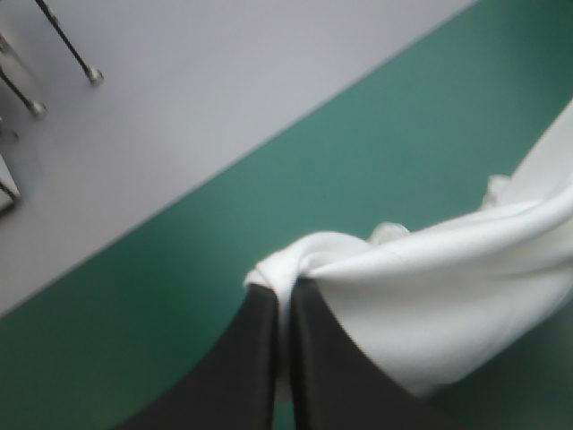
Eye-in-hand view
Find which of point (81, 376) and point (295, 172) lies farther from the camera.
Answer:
point (295, 172)
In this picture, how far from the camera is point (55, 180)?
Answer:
84.0 inches
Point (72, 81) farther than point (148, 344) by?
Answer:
79.8 inches
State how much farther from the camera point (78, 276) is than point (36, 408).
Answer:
4.7 inches
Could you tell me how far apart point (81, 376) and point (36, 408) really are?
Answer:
2.7 inches
